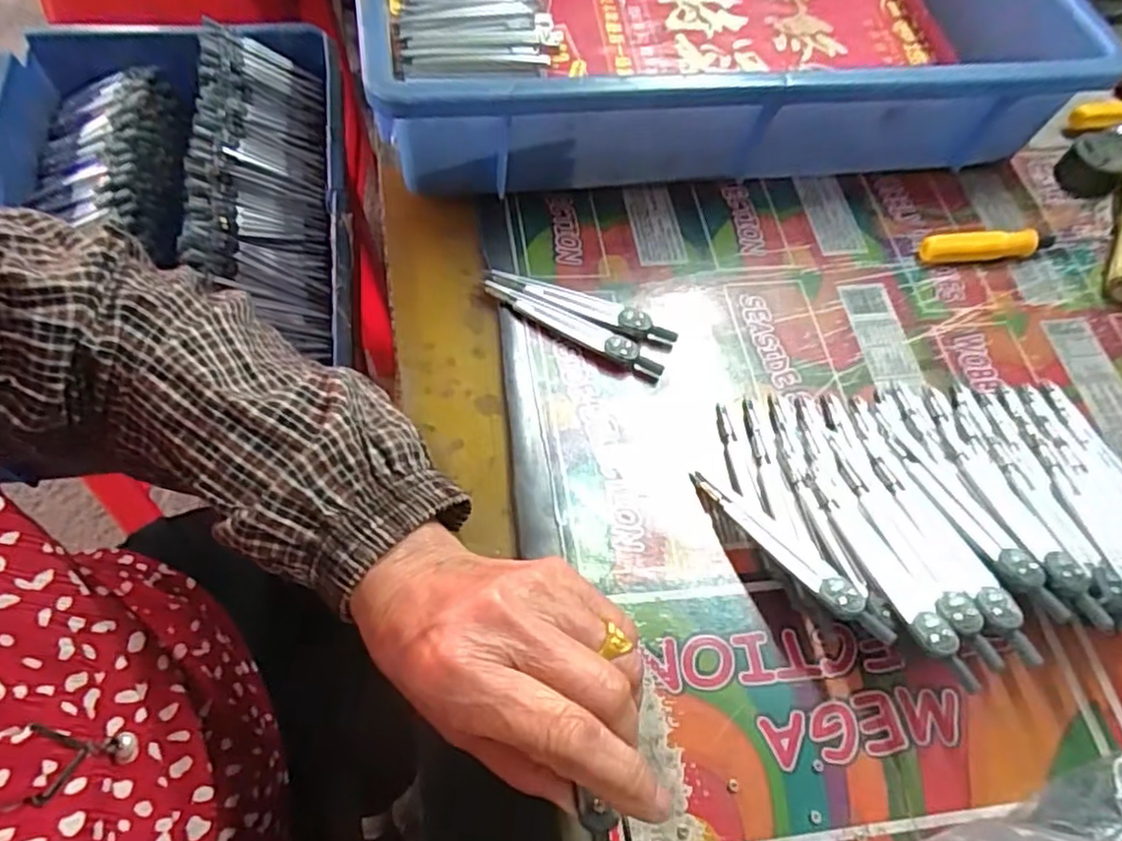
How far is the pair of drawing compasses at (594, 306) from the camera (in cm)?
37.7
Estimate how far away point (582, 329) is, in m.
0.367
